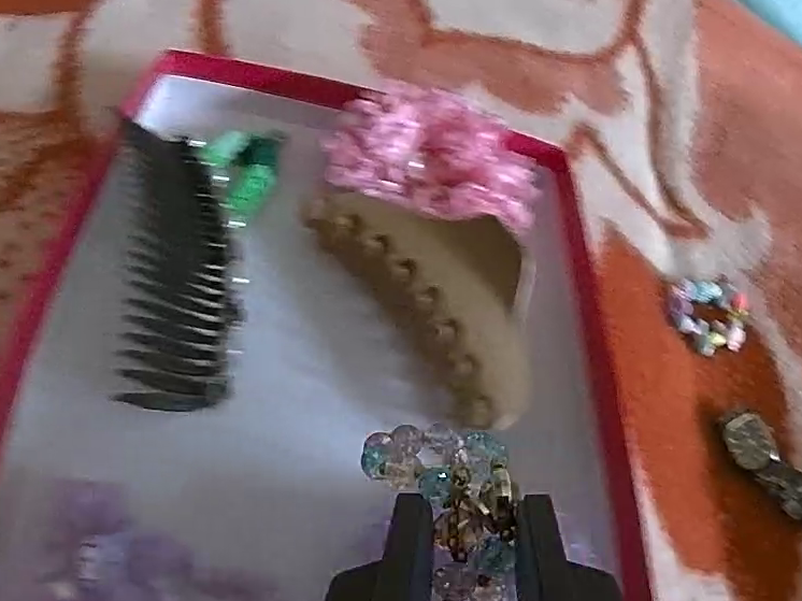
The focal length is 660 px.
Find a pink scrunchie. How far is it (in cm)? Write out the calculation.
Location: (433, 161)
Opposite edges: (344, 123), (535, 188)
Size in the image = sqrt((535 - 344)**2 + (188 - 123)**2) = 202 px
Physical size ~ 9.2 cm
Distance = focal length * physical size / size in the image = 660 * 9.2 / 202 = 30.1 cm
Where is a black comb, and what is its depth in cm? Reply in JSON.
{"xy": [177, 290], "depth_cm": 20.8}
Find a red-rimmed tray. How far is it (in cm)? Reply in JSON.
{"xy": [550, 356], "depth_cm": 27.8}
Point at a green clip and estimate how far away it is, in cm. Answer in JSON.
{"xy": [247, 167], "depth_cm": 26.7}
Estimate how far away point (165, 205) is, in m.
0.219
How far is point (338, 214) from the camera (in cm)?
25.7
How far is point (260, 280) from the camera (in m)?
0.250
